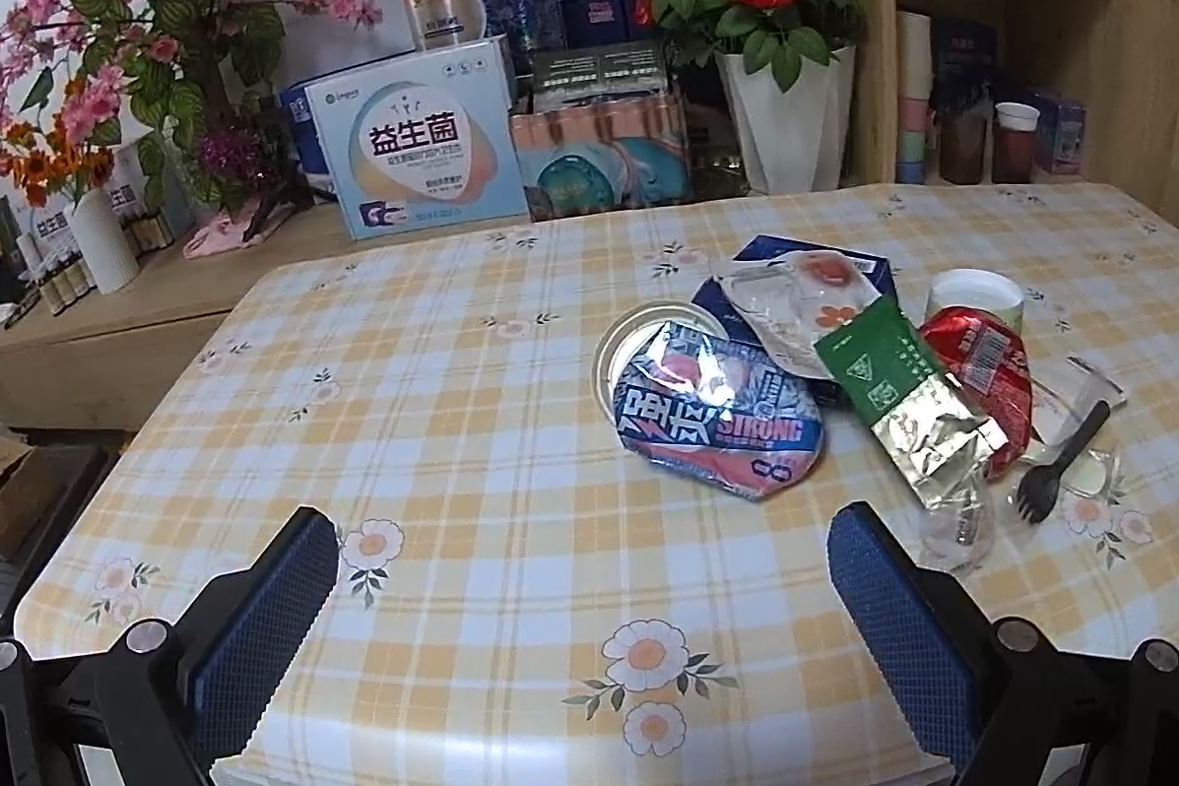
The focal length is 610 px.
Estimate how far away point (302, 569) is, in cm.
9.3
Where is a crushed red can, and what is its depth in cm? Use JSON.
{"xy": [983, 353], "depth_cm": 30.2}
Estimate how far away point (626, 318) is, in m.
0.393
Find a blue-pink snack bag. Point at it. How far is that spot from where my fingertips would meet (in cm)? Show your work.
Where the fingertips would meet: at (575, 492), depth ≈ 13.1 cm
Blue-pink snack bag: at (704, 407), depth ≈ 34.3 cm
Ahead = object depth − fingertip depth = 34.3 − 13.1 = 21.2 cm
Right of the fingertips ≈ 7.4 cm
Down from the fingertips ≈ 0.7 cm
Total distance = √(ahead² + right² + down²) = √(21.2² + 7.4² + 0.7²) = 22.5 cm
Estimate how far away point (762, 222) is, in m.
0.605
